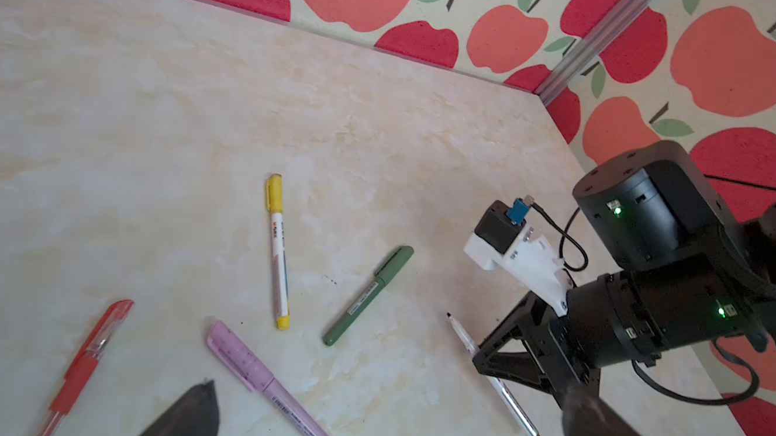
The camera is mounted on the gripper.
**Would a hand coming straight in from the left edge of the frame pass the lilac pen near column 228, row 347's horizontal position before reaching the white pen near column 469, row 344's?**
yes

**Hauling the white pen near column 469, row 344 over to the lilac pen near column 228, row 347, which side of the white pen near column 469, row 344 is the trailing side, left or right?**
right

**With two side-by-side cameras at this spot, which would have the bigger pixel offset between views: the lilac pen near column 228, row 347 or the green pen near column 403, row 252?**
the lilac pen

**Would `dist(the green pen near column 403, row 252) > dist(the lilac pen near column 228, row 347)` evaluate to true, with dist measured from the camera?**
yes

